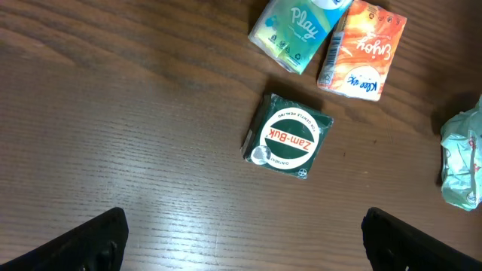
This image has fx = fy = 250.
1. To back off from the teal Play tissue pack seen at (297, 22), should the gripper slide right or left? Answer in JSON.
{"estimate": "left"}
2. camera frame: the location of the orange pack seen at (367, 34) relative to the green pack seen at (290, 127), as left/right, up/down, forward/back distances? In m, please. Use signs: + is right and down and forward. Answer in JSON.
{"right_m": 0.063, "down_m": -0.077, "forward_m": -0.006}
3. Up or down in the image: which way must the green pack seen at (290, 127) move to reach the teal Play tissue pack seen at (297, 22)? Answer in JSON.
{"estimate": "up"}
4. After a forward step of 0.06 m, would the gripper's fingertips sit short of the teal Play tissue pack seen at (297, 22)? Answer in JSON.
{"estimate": true}
